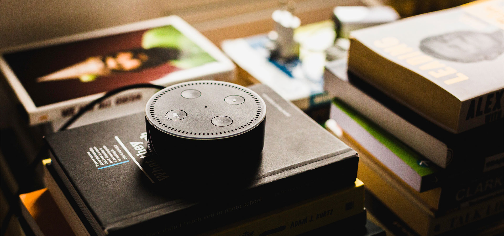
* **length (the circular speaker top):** 85 mm
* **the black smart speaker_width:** 82 mm
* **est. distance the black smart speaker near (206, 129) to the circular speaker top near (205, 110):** 25 mm
